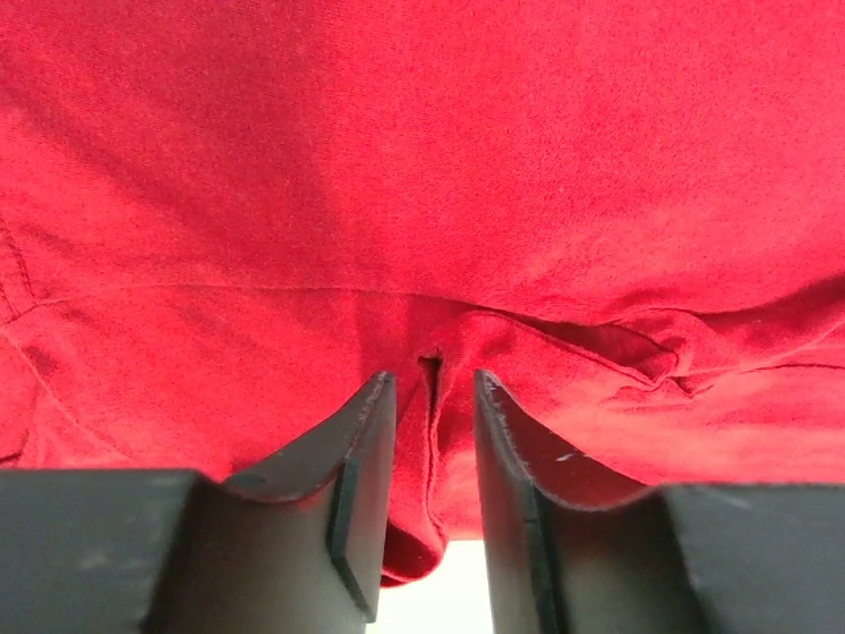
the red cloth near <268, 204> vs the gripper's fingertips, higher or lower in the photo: higher
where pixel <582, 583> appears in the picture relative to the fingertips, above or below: below
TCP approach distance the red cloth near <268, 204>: 4.4 centimetres
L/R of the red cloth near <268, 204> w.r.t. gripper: left
